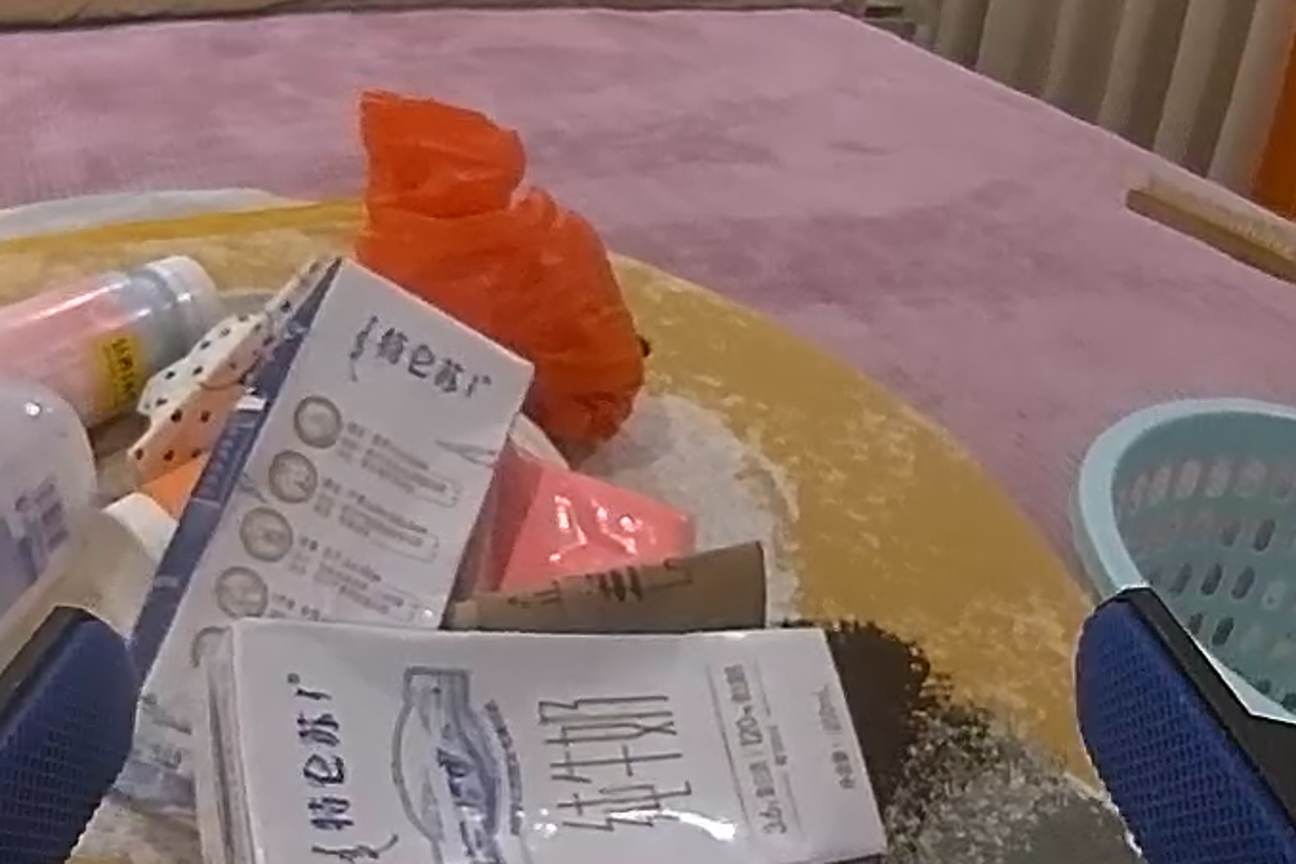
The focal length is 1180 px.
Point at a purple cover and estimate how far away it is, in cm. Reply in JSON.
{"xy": [934, 224], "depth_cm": 119.0}
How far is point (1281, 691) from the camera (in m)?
0.537
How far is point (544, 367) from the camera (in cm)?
34.1
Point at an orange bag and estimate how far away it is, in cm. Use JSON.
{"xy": [499, 258], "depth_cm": 33.4}
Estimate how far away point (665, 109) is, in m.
1.442
